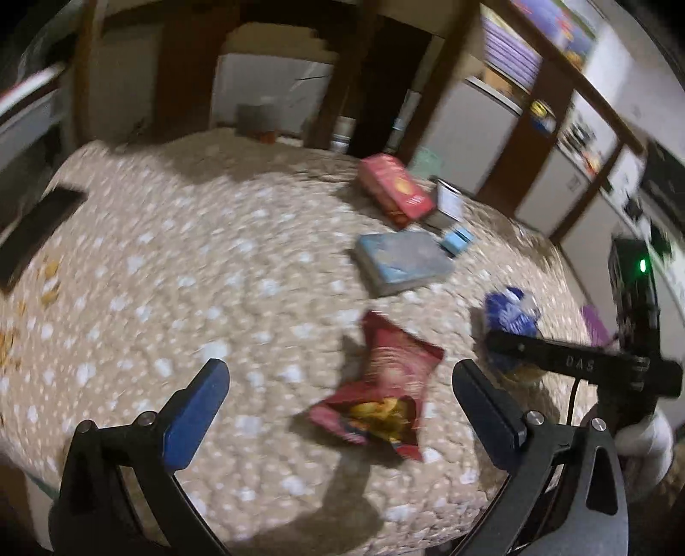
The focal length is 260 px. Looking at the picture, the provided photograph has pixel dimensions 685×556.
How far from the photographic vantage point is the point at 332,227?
0.253m

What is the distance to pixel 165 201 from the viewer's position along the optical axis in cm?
21.3

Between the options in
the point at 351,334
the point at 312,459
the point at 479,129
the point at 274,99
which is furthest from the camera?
the point at 479,129

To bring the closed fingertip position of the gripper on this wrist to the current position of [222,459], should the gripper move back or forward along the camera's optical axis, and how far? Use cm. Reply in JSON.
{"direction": "back", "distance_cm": 2.6}

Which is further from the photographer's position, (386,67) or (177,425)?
(386,67)

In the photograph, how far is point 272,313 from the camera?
6.68 inches

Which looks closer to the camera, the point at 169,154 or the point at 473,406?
the point at 473,406

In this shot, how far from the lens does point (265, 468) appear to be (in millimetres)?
108

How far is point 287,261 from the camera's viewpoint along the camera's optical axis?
0.664ft

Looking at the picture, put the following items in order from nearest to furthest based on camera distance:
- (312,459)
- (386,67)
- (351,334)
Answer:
(312,459) → (351,334) → (386,67)

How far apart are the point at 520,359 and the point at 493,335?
0.035 m

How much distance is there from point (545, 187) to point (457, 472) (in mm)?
2118

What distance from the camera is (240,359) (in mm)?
146

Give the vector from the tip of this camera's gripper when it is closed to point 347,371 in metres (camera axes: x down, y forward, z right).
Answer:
(0.020, 0.028, 0.004)

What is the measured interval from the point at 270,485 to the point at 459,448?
0.121 m

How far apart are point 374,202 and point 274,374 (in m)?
0.237

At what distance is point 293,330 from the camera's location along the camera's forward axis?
0.544ft

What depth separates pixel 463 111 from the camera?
3.785 feet

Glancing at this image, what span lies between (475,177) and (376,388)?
1.801m

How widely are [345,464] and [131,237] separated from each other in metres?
0.235

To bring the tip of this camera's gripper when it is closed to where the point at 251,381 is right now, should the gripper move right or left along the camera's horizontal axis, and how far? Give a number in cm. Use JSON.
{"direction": "left", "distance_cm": 5.1}

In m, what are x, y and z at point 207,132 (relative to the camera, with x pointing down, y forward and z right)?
(-0.181, 0.247, -0.159)

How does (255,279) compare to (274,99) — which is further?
(274,99)

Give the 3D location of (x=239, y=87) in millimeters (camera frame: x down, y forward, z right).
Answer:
(-1100, 1087, -566)

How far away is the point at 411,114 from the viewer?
0.254m

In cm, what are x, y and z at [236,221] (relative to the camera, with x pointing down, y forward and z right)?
(-5.7, 22.3, -9.6)

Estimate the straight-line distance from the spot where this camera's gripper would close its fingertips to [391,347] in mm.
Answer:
32
